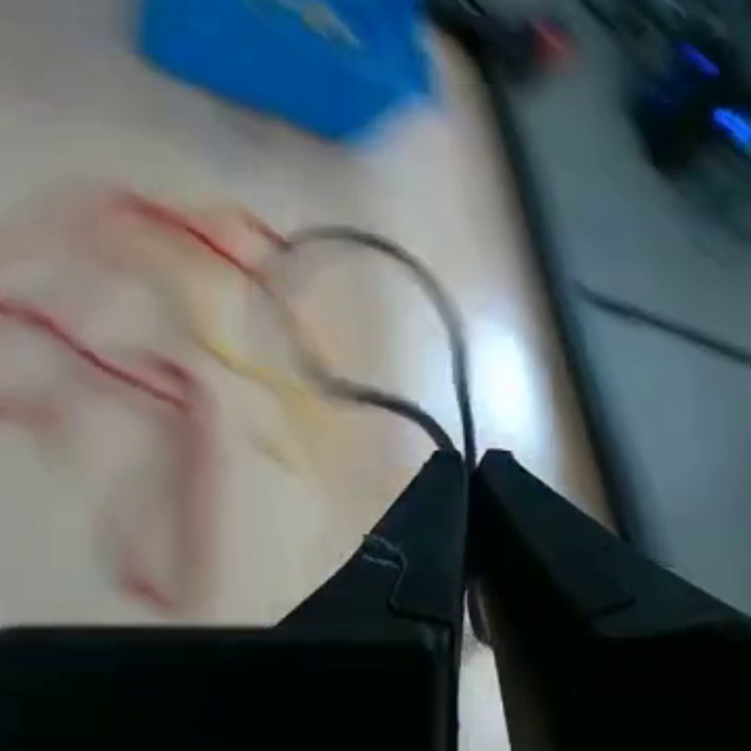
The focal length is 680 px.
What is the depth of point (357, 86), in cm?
34.6
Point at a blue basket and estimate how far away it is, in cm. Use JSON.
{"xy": [320, 61], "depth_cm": 32.9}
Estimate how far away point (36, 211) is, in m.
0.26
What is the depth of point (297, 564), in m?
0.26
